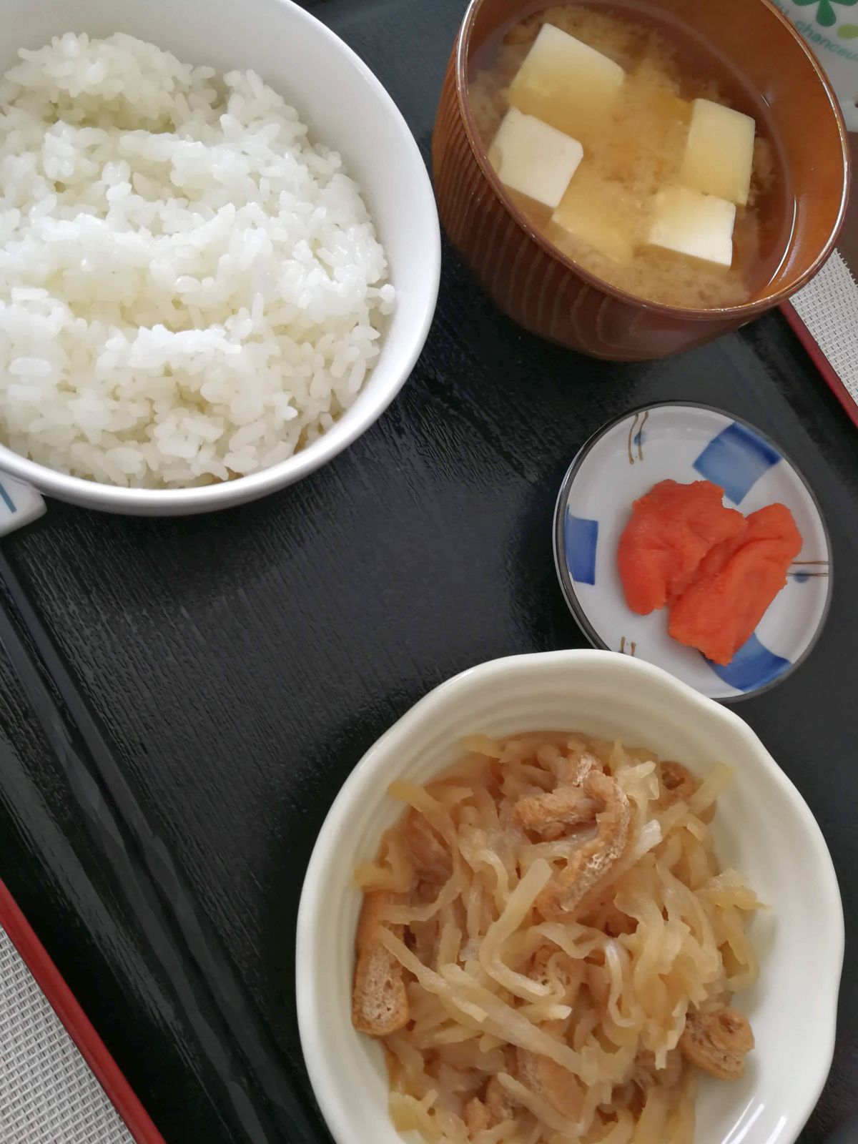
The distance from the camera to the small blue and white dish is 373 mm.
The 3D distance between the tofu cube seen at (566, 84) and pixel (61, 894) comes to 246 mm.
In this image, the depth of the tofu cube seen at (566, 84) is roughly 336 mm.
The camera sees pixel (61, 894) at a depth of 305 mm.
The camera's distance to pixel (683, 628) comes out to 351 mm.
Between pixel (124, 684) and the small blue and white dish seen at (743, 491), the distance is 187 mm.
Along the camera's viewing axis, pixel (124, 684) is 320 mm out.
